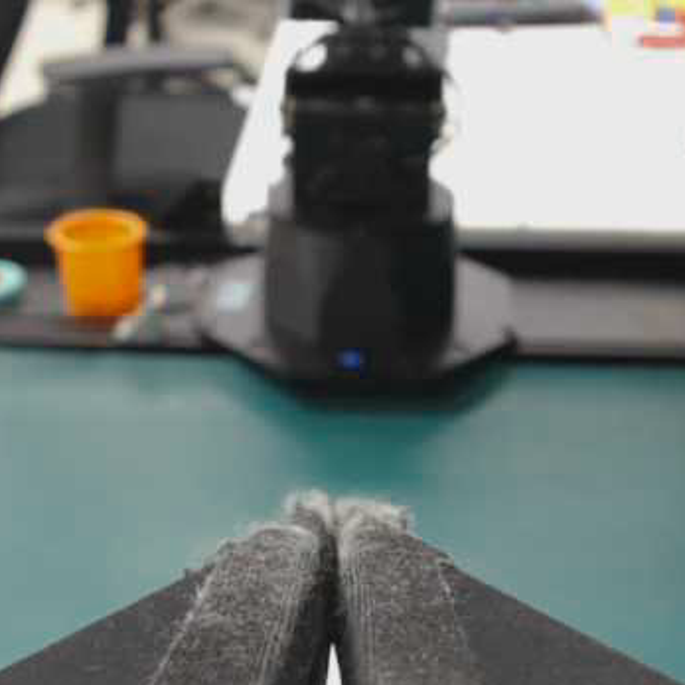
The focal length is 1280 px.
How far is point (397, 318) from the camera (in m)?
0.750
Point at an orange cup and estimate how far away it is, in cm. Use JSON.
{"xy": [97, 259], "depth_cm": 80.1}
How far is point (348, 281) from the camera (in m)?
0.732
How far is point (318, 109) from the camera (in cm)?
68.6
